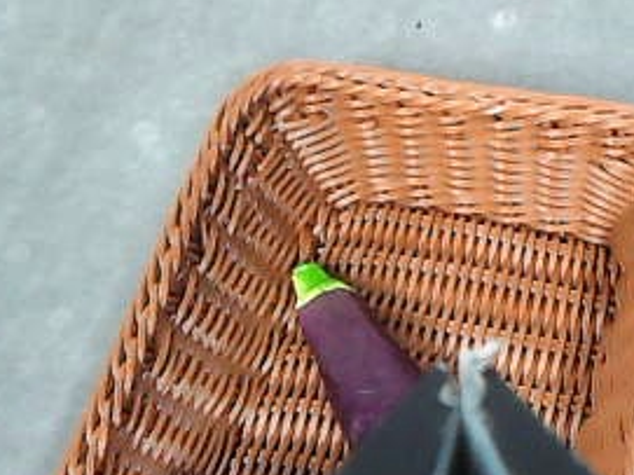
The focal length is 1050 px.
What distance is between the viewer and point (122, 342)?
1.261ft

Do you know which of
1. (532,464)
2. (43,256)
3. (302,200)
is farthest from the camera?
(43,256)

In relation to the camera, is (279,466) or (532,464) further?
(279,466)

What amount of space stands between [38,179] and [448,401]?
1.352 feet

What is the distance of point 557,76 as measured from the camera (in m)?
0.457

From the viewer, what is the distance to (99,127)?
0.504 meters

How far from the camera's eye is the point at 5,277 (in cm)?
48.1

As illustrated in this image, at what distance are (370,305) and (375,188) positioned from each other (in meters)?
0.049

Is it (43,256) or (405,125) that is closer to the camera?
(405,125)

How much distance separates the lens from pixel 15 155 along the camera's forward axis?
1.670 ft

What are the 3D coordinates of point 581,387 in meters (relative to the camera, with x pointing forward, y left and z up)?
(0.388, -0.098, -0.056)

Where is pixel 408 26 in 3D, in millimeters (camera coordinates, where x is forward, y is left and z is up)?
(488, -42, 98)

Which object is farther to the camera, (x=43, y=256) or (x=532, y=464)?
(x=43, y=256)

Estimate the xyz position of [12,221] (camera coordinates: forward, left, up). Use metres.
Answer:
(0.494, 0.132, 0.008)

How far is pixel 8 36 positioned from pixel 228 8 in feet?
0.361

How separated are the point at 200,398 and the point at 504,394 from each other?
29.8 centimetres

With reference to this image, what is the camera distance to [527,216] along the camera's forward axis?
1.364 ft

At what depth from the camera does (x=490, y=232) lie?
1.388 ft

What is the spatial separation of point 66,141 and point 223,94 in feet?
0.244

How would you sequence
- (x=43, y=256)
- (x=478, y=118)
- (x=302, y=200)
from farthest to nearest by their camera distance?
(x=43, y=256)
(x=302, y=200)
(x=478, y=118)

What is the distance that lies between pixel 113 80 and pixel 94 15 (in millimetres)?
43

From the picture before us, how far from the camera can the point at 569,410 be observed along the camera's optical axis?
1.271 feet

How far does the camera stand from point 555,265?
410mm
